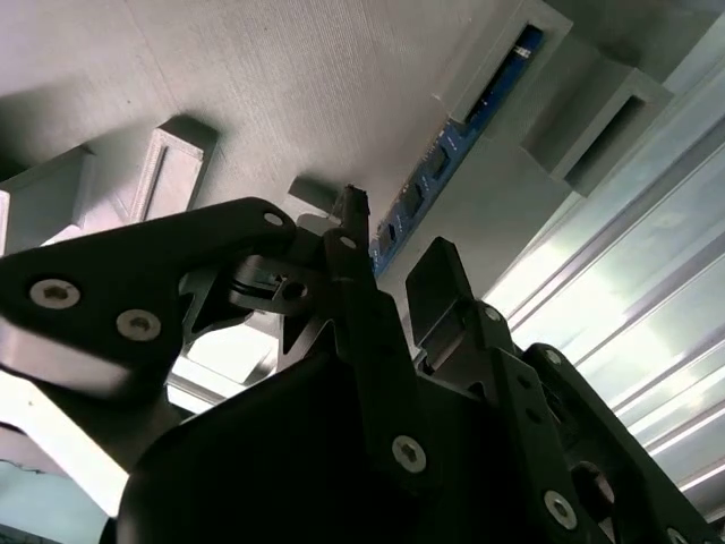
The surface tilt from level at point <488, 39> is 87 deg.
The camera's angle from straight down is 35 deg.
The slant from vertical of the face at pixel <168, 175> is 89 deg.
